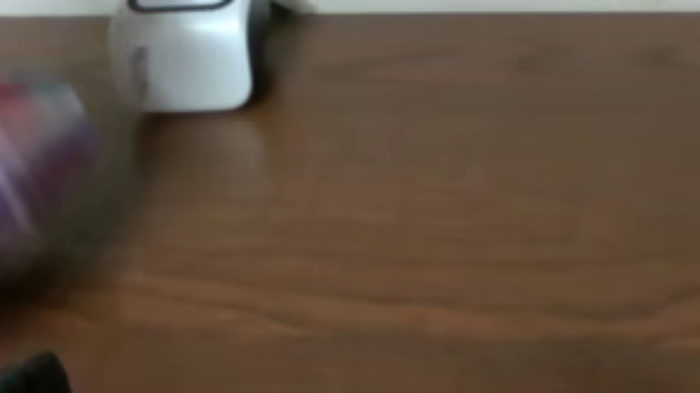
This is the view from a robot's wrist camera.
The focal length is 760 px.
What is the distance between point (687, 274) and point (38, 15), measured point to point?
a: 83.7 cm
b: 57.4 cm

b

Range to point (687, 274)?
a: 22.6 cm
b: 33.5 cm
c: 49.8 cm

b

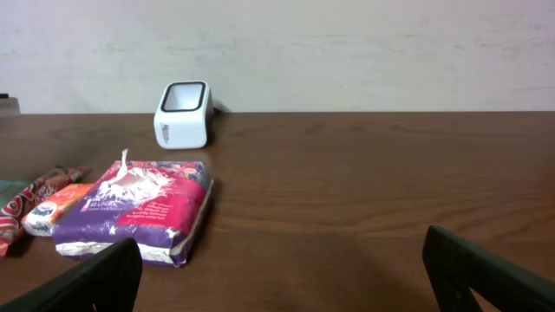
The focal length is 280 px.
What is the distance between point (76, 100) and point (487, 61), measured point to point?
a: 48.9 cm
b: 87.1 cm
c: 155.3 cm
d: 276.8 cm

b

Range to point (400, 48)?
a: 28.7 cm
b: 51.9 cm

b

